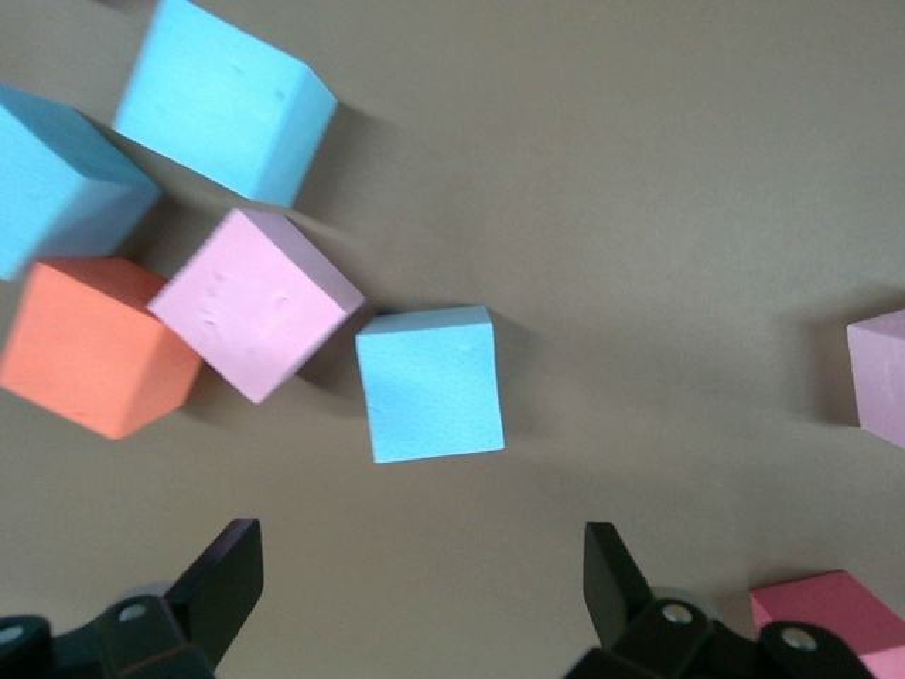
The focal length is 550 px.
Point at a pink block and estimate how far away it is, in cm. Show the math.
Location: (256, 300)
Edge pixels: (200, 248), (315, 352)
Size in pixels = √((315 - 200)² + (352 - 248)²) = 155 px
Actual size ≈ 6.5 cm
Depth = focal length × actual size / size in pixels = 550 × 6.5 / 155 = 23.1 cm
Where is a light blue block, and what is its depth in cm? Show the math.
Location: (221, 102)
Edge pixels: (192, 168), (258, 40)
Size in pixels = √((258 - 192)² + (168 - 40)²) = 144 px
Actual size ≈ 5.8 cm
Depth = focal length × actual size / size in pixels = 550 × 5.8 / 144 = 22.2 cm
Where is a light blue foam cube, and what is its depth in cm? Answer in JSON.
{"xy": [74, 197], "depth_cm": 23.1}
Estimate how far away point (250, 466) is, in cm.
31.6
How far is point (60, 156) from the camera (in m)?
0.228
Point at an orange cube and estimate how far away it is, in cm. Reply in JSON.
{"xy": [89, 357], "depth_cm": 24.2}
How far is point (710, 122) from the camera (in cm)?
27.8
